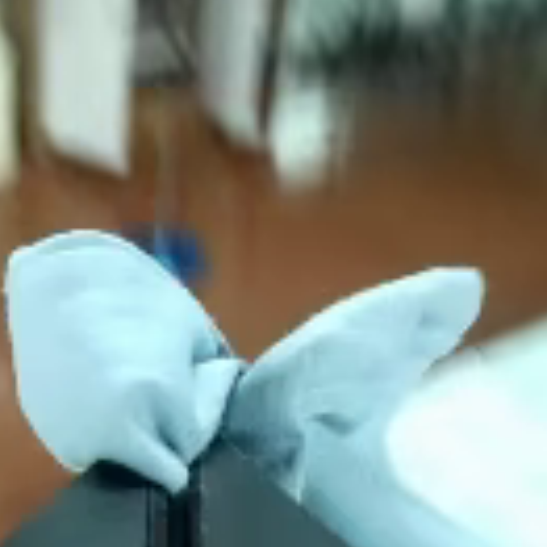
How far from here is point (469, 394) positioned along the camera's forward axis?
0.962m

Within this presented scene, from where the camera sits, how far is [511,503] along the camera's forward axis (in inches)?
33.16

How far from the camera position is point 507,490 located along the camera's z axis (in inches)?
33.63

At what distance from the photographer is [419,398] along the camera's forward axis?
0.949m

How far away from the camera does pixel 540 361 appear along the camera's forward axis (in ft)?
3.331

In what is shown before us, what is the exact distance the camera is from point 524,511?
0.837m

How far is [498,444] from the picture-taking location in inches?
35.57

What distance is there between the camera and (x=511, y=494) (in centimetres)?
85.1
